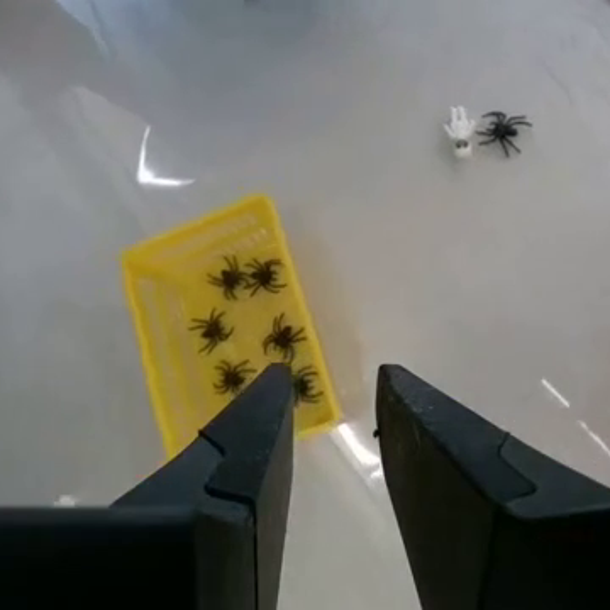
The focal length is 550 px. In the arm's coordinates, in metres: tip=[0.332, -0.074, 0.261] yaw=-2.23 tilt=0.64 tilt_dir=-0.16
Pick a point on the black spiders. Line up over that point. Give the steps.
Black spiders: at (285, 338)
Going straight down, the gripper lands at: (447, 405)
Offset right in the picture ≈ -0.106 m
Offset up in the picture ≈ 0.046 m
Picture right, in the arm's axes = (cos(yaw), sin(yaw)) = (cos(-2.23), sin(-2.23)) = (-0.612, -0.790)
Picture up, in the arm's axes = (-sin(yaw), cos(yaw)) = (0.790, -0.612)
Move = offset right × picture right + offset up × picture up = -0.106 × (-0.612, -0.790) + 0.046 × (0.790, -0.612) = (0.101, 0.056) m
Goal = tip + move = (0.332, -0.074) + (0.101, 0.056) = (0.433, -0.018) m
Distance to move = √(0.101² + 0.056²) = 0.115 m
Lined up before the move (within 0.02 m)? 0.115 ≥ 0.02, so no
